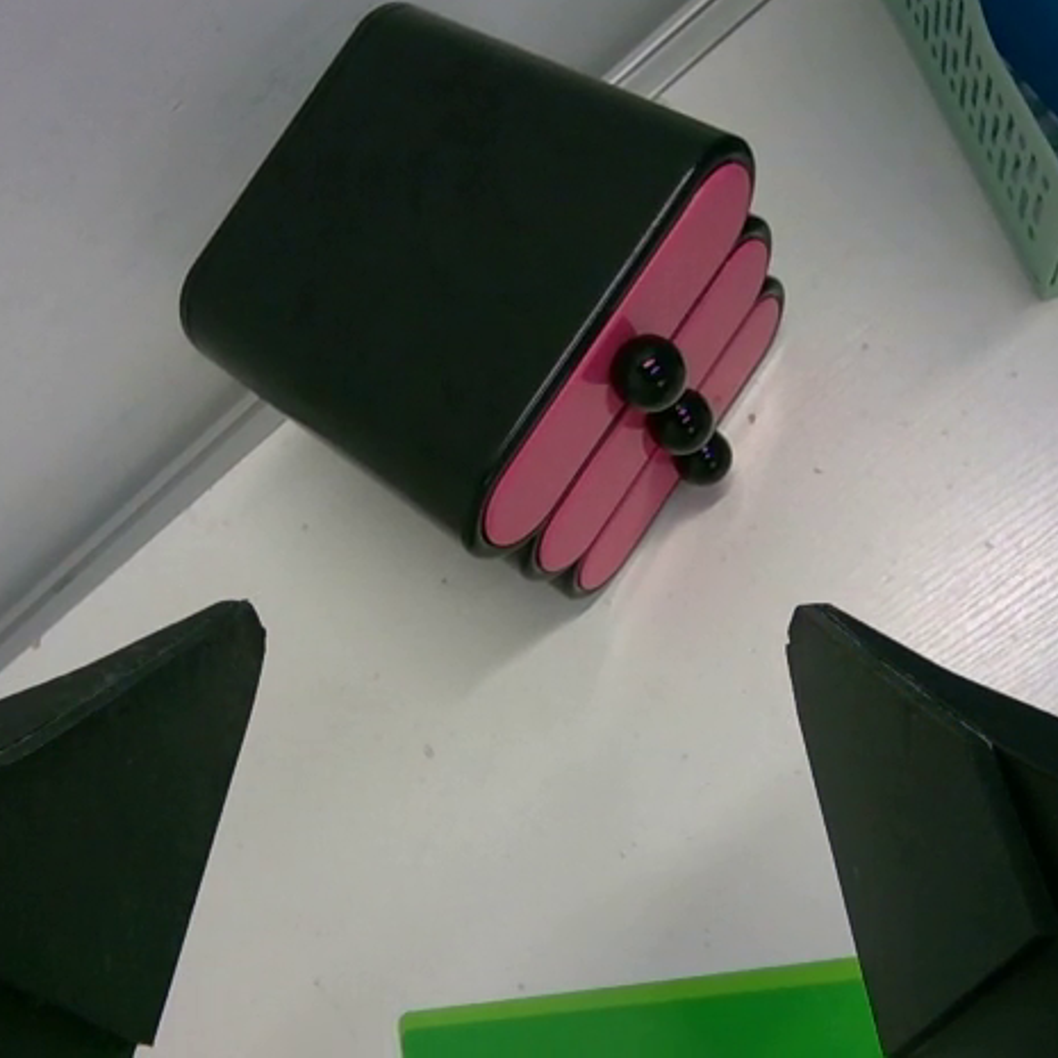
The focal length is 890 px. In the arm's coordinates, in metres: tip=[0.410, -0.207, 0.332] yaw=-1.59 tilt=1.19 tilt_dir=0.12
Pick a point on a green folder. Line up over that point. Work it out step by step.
Green folder: at (781, 1011)
Where the gripper would land: (768, 728)
Offset right in the image ≈ -0.003 m
Offset up in the image ≈ -0.130 m
Image right, in the arm's axes = (cos(yaw), sin(yaw)) = (cos(-1.59), sin(-1.59)) = (-0.019, -1.000)
Image up, in the arm's axes = (-sin(yaw), cos(yaw)) = (1.000, -0.019)
Move = offset right × image right + offset up × image up = -0.003 × (-0.019, -1.000) + (-0.130) × (1.000, -0.019) = (-0.130, 0.005) m
Goal = tip + move = (0.410, -0.207) + (-0.130, 0.005) = (0.280, -0.202) m
Length of the move = √((-0.130)² + 0.005²) = 0.130 m
Lined up before moving (within 0.02 m)? 0.130 ≥ 0.02, so no
